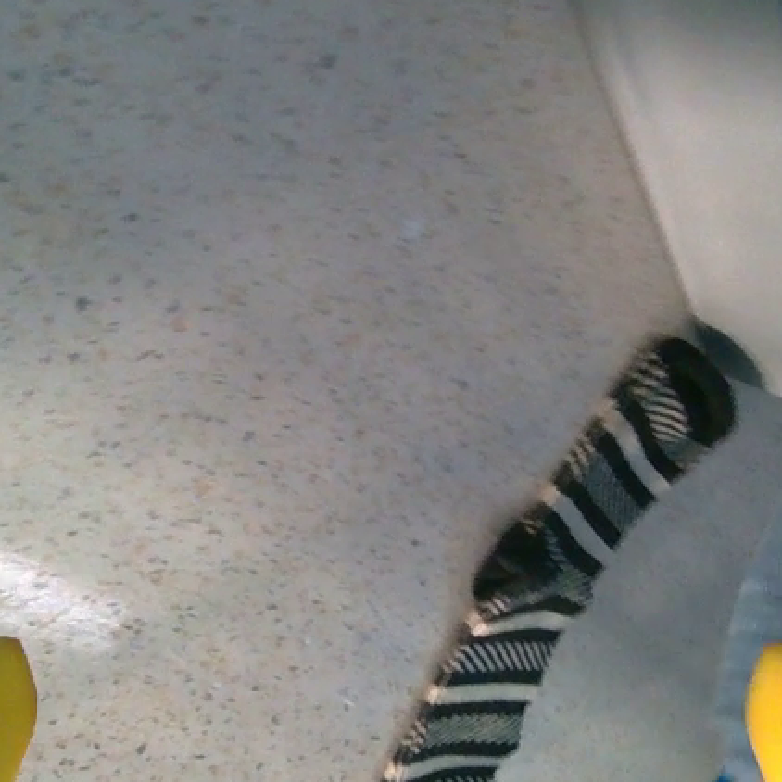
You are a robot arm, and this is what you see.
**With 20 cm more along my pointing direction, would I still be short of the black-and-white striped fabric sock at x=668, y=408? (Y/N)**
Y

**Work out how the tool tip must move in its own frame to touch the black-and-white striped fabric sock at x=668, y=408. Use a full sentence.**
The fingertips will meet the black-and-white striped fabric sock at x=668, y=408 after a gripper-frame move of 14.3 cm right, 9.1 cm down and 26.6 cm forward.

